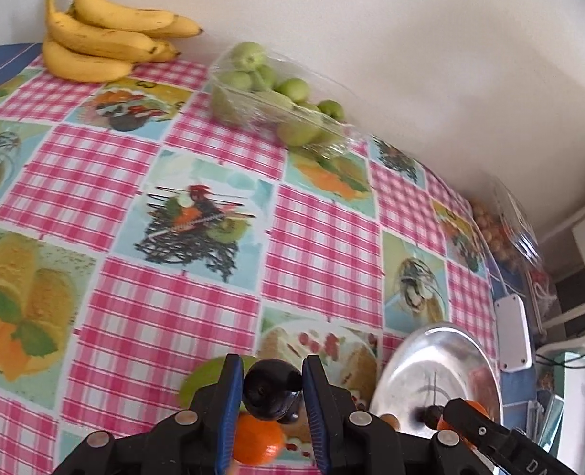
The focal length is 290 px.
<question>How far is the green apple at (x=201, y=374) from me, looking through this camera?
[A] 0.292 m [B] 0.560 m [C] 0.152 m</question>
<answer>C</answer>
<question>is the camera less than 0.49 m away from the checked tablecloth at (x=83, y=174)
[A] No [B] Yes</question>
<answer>B</answer>
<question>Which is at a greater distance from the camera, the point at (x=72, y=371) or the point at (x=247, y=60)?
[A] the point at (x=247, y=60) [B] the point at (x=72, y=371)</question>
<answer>A</answer>
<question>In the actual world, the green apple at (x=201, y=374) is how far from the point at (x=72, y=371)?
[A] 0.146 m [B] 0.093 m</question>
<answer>B</answer>
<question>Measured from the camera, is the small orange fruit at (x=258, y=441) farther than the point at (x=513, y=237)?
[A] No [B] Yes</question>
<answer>A</answer>
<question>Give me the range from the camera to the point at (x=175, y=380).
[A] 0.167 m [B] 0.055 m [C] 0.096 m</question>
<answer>A</answer>
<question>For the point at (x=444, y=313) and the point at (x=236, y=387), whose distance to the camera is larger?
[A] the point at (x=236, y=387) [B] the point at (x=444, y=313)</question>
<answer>B</answer>
